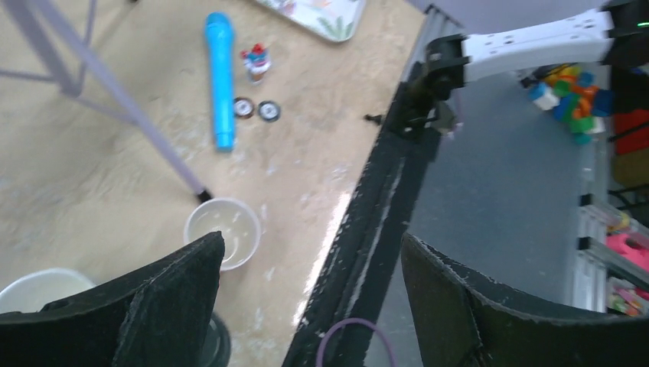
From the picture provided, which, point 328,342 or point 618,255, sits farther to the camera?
point 618,255

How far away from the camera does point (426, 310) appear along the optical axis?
0.11 meters

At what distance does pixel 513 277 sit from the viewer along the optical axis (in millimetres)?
618

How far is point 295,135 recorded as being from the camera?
1.829 feet

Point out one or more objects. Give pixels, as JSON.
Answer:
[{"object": "white cup", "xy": [222, 232]}]

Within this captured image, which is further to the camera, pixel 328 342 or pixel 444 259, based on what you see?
pixel 328 342

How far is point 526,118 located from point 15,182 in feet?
3.15

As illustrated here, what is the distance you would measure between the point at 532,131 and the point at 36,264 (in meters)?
0.94

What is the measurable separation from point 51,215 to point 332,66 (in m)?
0.50

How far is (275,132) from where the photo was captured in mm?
547

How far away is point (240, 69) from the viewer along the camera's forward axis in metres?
0.56

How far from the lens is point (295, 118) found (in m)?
0.57

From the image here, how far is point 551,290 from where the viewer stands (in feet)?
2.10

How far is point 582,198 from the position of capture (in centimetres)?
76.2

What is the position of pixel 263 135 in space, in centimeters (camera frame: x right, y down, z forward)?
(-10.8, -8.3, 53.7)

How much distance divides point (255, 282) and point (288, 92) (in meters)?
0.33

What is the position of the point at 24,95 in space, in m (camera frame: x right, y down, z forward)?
(-0.406, -0.121, 0.433)

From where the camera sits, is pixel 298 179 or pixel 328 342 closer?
pixel 328 342
